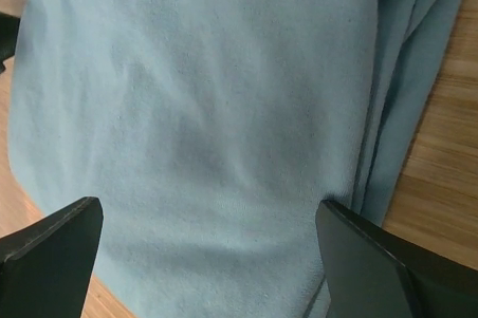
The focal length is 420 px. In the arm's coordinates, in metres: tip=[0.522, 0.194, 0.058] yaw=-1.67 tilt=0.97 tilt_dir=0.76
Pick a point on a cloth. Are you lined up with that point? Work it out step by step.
Cloth: pixel (227, 68)
Where the gripper would land if lowered vertically: (231, 198)
Gap right in the image ≈ -0.001 m
Gap up in the image ≈ 0.049 m
Image right, in the arm's axes = (cos(yaw), sin(yaw)) = (cos(-1.67), sin(-1.67)) = (-0.099, -0.995)
Image up, in the arm's axes = (-sin(yaw), cos(yaw)) = (0.995, -0.099)
Move = gap right × image right + gap up × image up = -0.001 × (-0.099, -0.995) + 0.049 × (0.995, -0.099) = (0.049, -0.004) m
Target = tip + move = (0.522, 0.194) + (0.049, -0.004) = (0.571, 0.190) m
Distance to move = √(0.049² + (-0.004)²) = 0.049 m
Lined up (within 0.02 m)? 0.049 ≥ 0.02, so no
